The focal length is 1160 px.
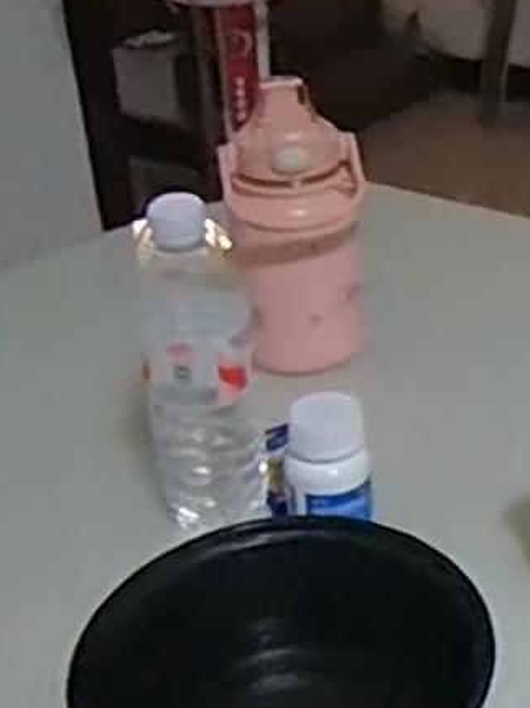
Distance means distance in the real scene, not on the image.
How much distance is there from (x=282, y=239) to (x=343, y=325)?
0.112m

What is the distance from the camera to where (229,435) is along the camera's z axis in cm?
74.7

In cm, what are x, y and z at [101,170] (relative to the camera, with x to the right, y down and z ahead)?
(-29.8, -33.9, 219.1)

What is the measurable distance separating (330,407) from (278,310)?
194 mm

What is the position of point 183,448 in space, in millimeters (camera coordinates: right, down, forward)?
(-51, 61, 771)

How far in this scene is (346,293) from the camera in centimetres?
94.1

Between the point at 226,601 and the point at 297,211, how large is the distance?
1.284ft

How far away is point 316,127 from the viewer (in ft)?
2.840

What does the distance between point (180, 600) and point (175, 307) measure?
0.708 ft

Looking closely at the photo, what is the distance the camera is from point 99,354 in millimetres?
1270

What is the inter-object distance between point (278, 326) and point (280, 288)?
0.106 feet

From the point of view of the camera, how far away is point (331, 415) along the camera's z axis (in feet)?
2.329

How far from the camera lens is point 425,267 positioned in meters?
1.013

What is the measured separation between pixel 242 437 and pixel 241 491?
1.60 inches

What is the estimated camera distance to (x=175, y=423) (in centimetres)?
75.3

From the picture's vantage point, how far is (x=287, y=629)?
574 millimetres

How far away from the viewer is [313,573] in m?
0.577

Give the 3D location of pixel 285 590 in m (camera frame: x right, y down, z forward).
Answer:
(0.011, 0.115, 0.573)
